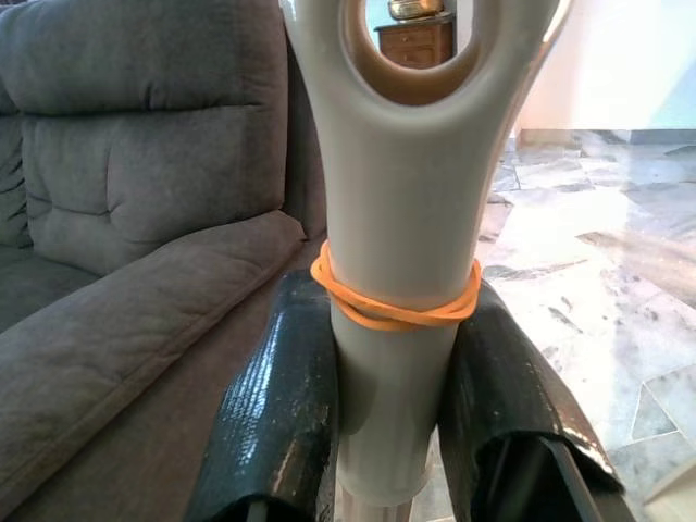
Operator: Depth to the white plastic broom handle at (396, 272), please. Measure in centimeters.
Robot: 6 cm
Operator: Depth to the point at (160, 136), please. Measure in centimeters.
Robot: 75 cm
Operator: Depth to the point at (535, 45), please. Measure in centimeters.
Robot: 8 cm
